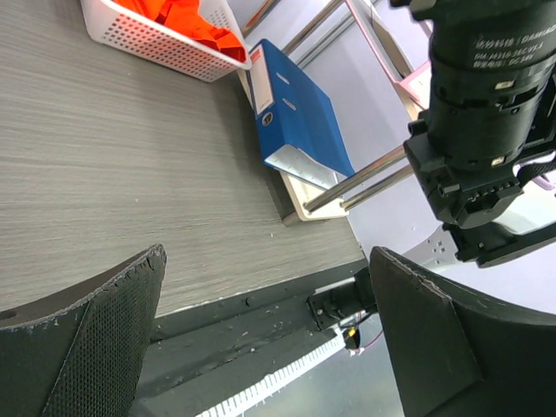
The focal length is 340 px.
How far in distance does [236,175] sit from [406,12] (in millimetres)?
706

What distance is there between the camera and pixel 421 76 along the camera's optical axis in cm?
48.6

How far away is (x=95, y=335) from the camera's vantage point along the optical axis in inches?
3.45

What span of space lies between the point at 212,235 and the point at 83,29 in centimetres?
42.4

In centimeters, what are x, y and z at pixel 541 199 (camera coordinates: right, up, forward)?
(27.1, 1.1, 34.7)

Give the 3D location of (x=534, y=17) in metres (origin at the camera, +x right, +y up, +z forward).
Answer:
(0.103, 0.078, 0.137)

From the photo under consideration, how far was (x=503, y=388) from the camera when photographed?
66 mm

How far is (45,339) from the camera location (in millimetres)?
68

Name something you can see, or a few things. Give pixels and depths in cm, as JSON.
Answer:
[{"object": "blue binder", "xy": [299, 122], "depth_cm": 72.0}]

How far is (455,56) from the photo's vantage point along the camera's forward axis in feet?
0.53

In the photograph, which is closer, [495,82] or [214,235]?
[495,82]

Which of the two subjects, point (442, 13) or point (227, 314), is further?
point (227, 314)

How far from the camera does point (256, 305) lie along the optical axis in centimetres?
59.5

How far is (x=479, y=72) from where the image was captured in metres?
0.16

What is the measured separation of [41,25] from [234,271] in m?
0.50

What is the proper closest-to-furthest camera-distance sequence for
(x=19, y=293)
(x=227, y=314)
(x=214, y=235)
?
(x=19, y=293) < (x=227, y=314) < (x=214, y=235)

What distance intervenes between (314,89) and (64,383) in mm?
903

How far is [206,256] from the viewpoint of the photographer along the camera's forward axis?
559mm
